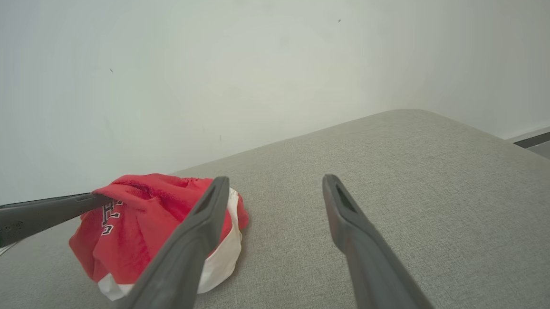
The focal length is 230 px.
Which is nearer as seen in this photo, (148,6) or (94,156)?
(148,6)

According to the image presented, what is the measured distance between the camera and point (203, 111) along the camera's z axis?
65.5cm

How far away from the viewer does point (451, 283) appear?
0.566 ft

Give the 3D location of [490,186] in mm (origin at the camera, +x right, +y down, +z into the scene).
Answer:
(242, 35, 242)

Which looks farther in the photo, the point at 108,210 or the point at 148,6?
the point at 148,6

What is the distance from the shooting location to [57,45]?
57.9cm

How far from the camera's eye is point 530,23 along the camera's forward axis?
0.60 metres

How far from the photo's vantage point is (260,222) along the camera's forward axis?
0.932 ft

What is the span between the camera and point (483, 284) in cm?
16.5

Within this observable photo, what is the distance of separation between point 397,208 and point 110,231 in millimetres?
286

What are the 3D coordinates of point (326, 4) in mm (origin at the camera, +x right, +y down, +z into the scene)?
(125, -357, 578)

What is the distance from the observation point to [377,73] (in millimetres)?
640

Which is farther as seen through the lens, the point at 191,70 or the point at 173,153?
the point at 173,153

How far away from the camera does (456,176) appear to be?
0.884 feet

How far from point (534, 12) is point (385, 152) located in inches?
27.81

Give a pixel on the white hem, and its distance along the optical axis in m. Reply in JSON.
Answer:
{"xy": [222, 267], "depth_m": 0.214}

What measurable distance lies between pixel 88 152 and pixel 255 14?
597mm
